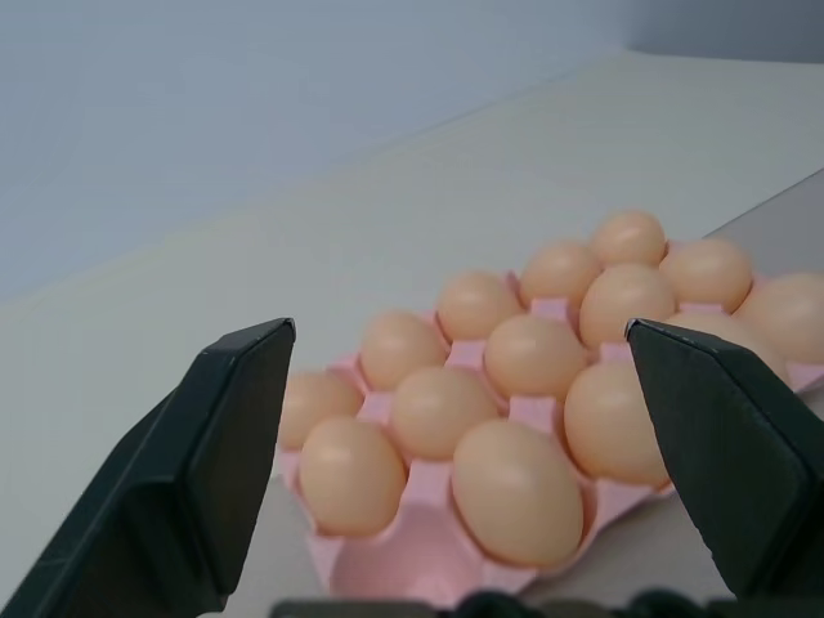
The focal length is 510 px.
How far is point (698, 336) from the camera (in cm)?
8.6
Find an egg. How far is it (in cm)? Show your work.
Location: (516, 492)
Opposite edges: (487, 423), (546, 567)
Apparent size = sqrt((546 - 487)**2 + (567 - 423)**2) = 156 px
Physical size ~ 4.7 cm
Depth = focal length * physical size / apparent size = 510 * 4.7 / 156 = 15.4 cm
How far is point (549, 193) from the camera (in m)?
0.42
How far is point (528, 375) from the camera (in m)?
0.20
